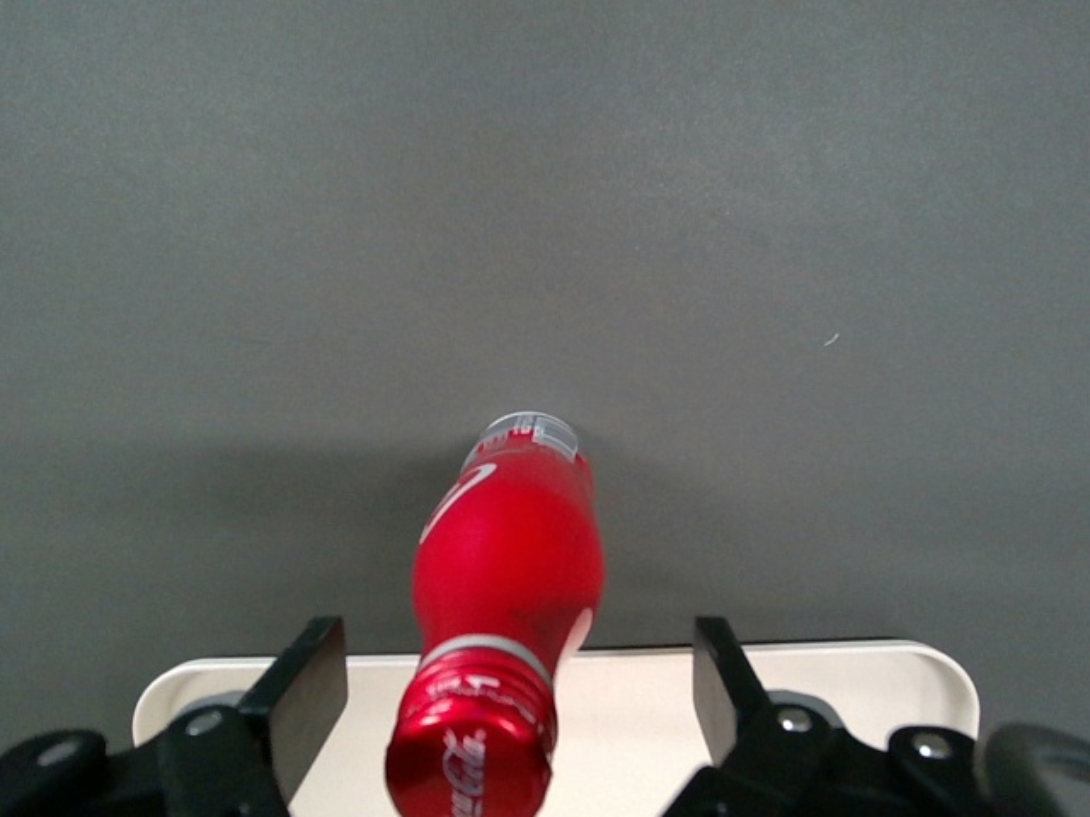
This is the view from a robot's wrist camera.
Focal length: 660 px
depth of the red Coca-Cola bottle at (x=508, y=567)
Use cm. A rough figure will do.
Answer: 14
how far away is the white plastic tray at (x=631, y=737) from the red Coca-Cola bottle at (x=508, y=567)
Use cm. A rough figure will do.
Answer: 21
